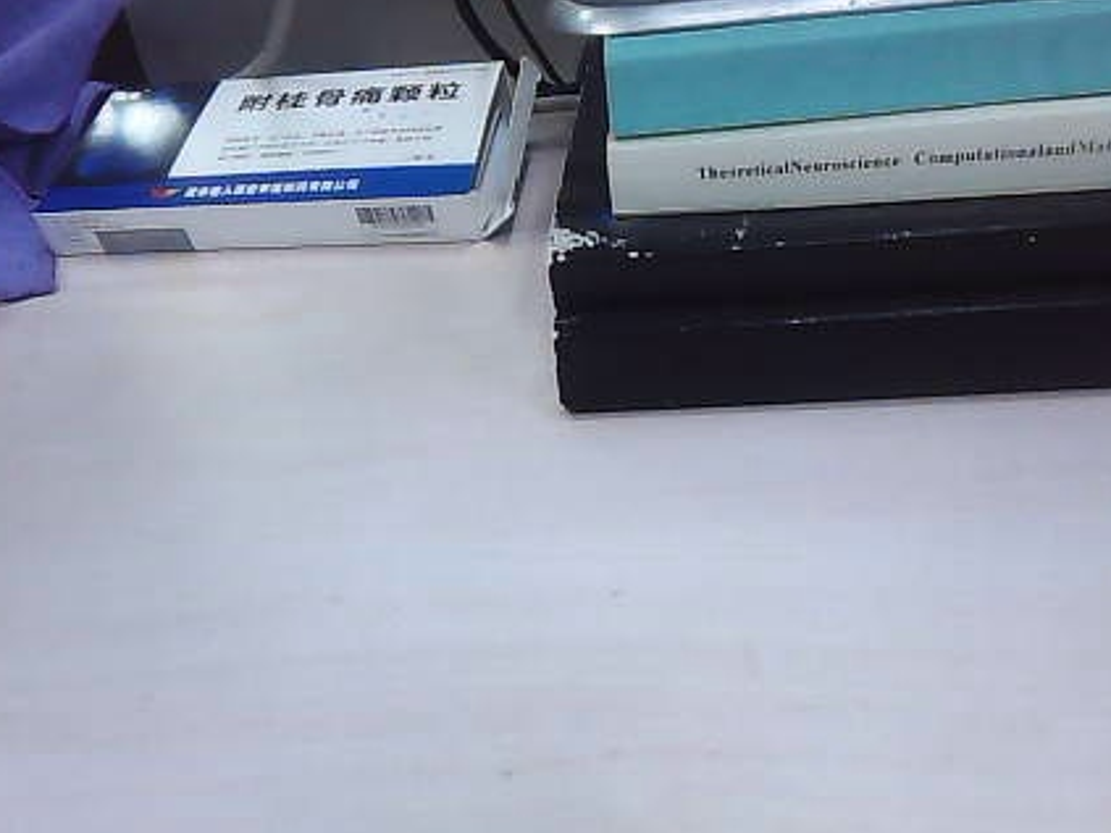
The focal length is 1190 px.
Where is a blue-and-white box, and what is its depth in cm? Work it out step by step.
Position in the image: (390, 153)
Edge pixels: (70, 165), (524, 150)
Size in pixels = sqrt((524 - 70)^2 + (165 - 150)^2) = 454 px
Real size: about 19.2 cm
Depth = focal length * real size / size in pixels = 1190 * 19.2 / 454 = 50.3 cm
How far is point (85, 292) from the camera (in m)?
0.472
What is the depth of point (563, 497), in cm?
33.7
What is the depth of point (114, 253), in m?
0.499
